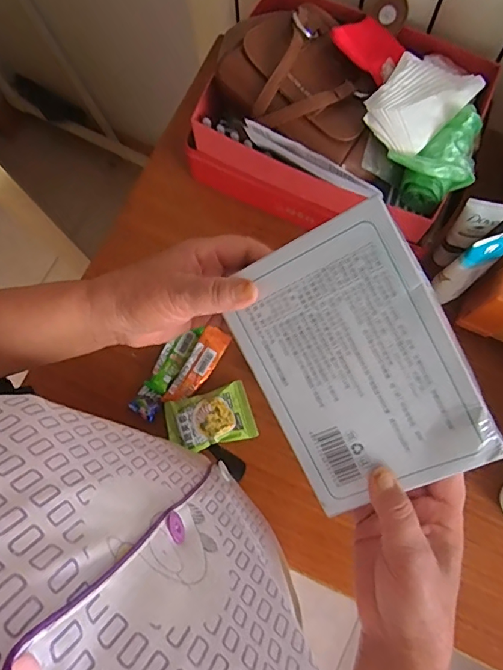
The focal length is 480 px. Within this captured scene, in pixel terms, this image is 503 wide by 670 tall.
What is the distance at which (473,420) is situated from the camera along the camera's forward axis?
29.2cm

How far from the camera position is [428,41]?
536mm

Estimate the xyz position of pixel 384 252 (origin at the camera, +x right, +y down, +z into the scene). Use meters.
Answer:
(0.081, -0.050, 0.291)

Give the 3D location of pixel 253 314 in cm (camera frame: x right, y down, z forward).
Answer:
(0.1, -1.4, 32.0)

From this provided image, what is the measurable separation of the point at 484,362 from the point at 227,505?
38.5 cm

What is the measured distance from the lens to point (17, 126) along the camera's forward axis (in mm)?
1498

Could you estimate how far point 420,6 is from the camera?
0.53 metres

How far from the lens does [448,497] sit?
0.33m

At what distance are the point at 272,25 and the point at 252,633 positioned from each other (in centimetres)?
51.8

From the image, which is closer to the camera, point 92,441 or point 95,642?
point 95,642

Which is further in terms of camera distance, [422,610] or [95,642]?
[422,610]

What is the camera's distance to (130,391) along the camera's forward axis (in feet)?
1.84

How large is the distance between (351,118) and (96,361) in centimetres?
38.0

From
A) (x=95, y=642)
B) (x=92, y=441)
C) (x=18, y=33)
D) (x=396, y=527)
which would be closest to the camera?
(x=95, y=642)

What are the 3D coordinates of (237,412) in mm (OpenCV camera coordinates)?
(-16, 87, 533)

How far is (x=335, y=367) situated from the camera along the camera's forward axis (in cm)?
31.1

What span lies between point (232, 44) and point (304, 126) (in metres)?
0.11

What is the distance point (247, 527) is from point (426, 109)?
40.8 cm

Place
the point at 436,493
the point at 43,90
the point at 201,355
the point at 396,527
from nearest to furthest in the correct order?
the point at 396,527
the point at 436,493
the point at 201,355
the point at 43,90

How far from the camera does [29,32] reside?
1256 mm

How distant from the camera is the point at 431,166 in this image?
0.46 meters

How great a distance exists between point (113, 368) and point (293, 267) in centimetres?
32.4

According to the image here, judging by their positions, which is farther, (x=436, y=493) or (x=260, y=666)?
(x=436, y=493)
